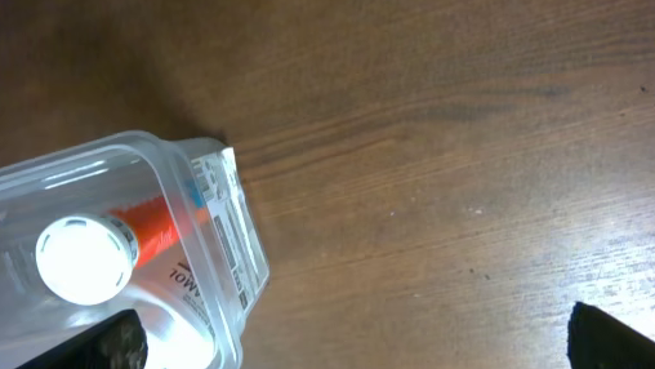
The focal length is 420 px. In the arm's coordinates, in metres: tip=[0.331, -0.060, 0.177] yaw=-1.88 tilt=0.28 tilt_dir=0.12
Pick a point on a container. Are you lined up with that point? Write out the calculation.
Container: at (1, 315)
Spot straight below the gripper: (375, 183)
Gap right in the picture ≈ -0.303 m
Gap up in the picture ≈ -0.118 m
Picture right, in the arm's axes = (cos(yaw), sin(yaw)) = (cos(-1.88), sin(-1.88)) = (-0.304, -0.953)
Picture up, in the arm's axes = (-sin(yaw), cos(yaw)) = (0.953, -0.304)
Move = gap right × picture right + gap up × picture up = -0.303 × (-0.304, -0.953) + (-0.118) × (0.953, -0.304) = (-0.020, 0.325) m
New position = tip + move = (0.331, -0.060) + (-0.020, 0.325) = (0.311, 0.265) m
Distance to move = √((-0.020)² + 0.325²) = 0.326 m
Lined up (within 0.02 m)? 0.326 ≥ 0.02, so no
